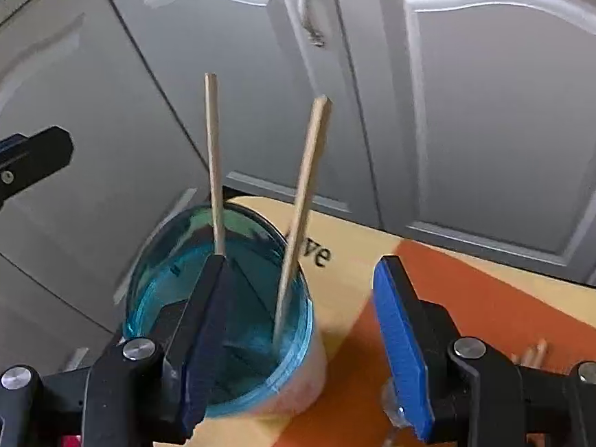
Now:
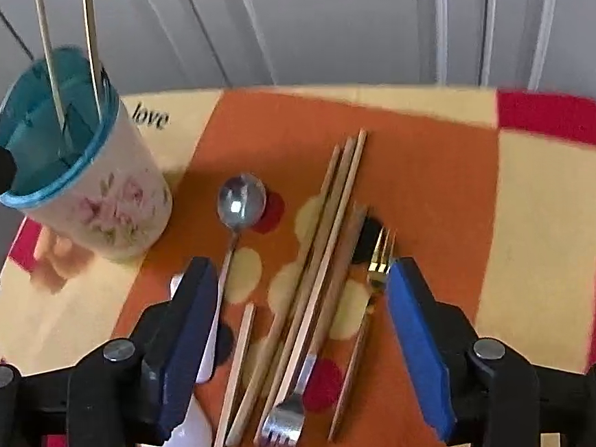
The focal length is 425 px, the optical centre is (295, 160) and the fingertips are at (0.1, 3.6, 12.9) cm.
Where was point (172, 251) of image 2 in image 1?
[320, 427]
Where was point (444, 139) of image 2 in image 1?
out of view
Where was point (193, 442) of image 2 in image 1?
out of view
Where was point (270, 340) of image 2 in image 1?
out of view
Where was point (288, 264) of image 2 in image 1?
out of view
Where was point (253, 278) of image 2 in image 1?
out of view
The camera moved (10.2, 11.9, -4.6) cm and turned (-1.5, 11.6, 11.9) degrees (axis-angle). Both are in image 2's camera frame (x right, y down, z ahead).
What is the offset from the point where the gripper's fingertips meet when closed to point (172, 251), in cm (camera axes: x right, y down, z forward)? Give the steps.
Match in image 1: (320, 427)
Lens distortion: too large to triangulate
Depth ≈ 32.8 cm
Right of the camera ≈ -10.0 cm
Down from the camera ≈ 7.4 cm
Offset = (right, down, depth) - fingertips = (-10.0, 7.4, 32.8) - (0.1, 3.6, 12.9) = (-10.1, 3.8, 19.9) cm
Would the fingertips close on that exact spot? no
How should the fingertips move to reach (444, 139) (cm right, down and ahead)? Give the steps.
Match in image 1: out of view, so can't triangulate
Depth ≈ 32.7 cm
Right of the camera ≈ 12.0 cm
Down from the camera ≈ -1.7 cm
Offset = (right, down, depth) - fingertips = (12.0, -1.7, 32.7) - (0.1, 3.6, 12.9) = (11.9, -5.3, 19.8) cm
Would the fingertips close on that exact spot? no
